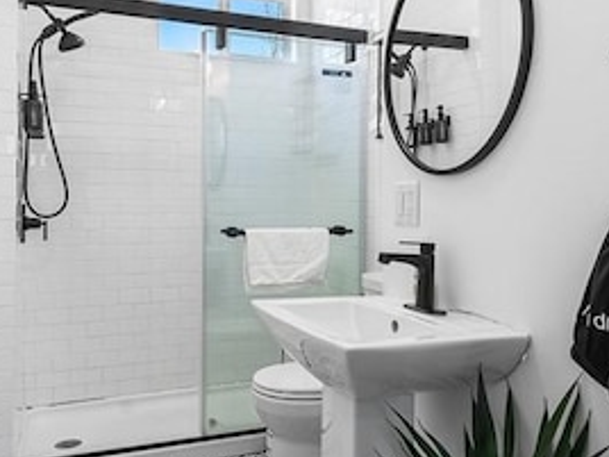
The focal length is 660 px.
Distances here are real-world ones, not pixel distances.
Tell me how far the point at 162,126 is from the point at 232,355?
1.38 metres

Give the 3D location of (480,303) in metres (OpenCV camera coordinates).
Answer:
(0.47, 0.20, 1.75)

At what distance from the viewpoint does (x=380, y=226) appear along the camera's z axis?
7.54 feet

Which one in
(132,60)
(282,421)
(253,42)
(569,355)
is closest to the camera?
(569,355)

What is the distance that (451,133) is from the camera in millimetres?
1842

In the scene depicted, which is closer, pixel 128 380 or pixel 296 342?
pixel 296 342

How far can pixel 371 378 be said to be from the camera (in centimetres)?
146

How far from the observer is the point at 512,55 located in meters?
1.59

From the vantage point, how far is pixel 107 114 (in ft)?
11.5

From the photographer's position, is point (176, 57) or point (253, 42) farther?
point (176, 57)

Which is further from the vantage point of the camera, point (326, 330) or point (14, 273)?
point (14, 273)

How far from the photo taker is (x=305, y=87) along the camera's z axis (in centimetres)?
295

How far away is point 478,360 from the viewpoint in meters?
1.55

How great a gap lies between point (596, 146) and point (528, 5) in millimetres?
409

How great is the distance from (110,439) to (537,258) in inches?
90.7

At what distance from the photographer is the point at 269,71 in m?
2.90

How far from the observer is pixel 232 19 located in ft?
8.91

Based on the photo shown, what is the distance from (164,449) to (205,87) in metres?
1.57

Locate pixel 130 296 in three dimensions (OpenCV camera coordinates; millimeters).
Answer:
(-929, 357, 3608)

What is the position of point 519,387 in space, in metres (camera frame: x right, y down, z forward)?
(0.52, 0.38, 1.61)

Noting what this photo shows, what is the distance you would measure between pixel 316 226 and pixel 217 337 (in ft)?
2.16

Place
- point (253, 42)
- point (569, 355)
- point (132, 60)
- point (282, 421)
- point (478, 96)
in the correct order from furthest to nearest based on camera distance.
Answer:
point (132, 60) → point (253, 42) → point (282, 421) → point (478, 96) → point (569, 355)

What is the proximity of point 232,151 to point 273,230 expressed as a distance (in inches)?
15.6
